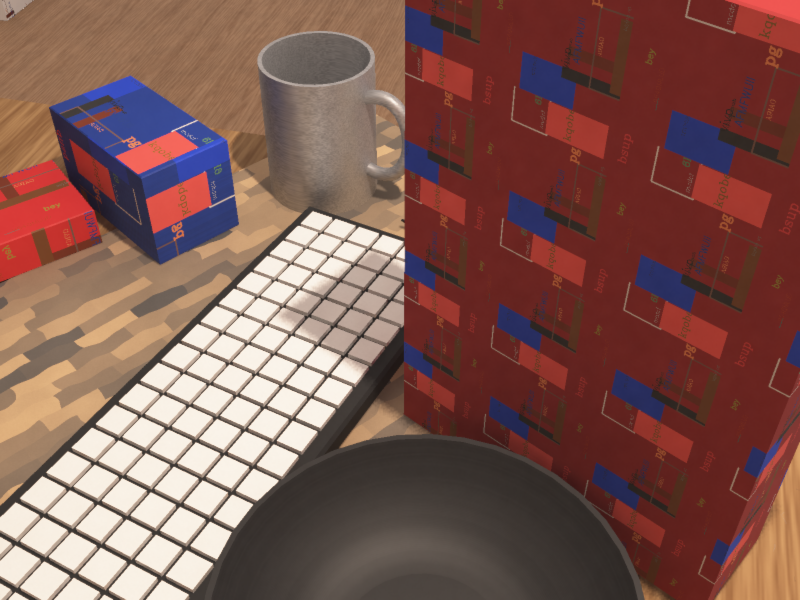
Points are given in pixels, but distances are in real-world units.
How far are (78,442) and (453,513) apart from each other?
0.207 metres

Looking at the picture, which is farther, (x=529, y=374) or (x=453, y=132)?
(x=529, y=374)

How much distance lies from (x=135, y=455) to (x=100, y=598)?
0.084 m

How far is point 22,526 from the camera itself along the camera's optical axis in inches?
18.83

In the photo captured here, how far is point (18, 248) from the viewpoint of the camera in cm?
63.8

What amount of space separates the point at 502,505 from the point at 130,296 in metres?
0.296

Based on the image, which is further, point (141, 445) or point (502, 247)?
point (141, 445)

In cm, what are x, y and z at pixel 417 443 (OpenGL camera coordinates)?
(0.9, -7.3, -48.8)

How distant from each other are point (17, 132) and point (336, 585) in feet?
1.685

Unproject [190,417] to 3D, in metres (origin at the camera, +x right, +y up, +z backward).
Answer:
(-0.117, -0.066, -0.532)

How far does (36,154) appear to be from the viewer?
76.5 centimetres

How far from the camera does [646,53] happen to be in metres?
0.323

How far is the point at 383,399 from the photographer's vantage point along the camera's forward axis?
0.565 metres

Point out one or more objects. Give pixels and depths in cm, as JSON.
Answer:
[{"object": "box", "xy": [147, 167], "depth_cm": 61.8}, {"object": "keyboard", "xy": [213, 422], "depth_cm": 53.3}]

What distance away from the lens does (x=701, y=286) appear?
35.7 cm

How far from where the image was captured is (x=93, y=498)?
19.44 inches

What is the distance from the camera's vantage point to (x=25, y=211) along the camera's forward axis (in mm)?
655

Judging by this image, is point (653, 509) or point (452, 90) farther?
point (653, 509)
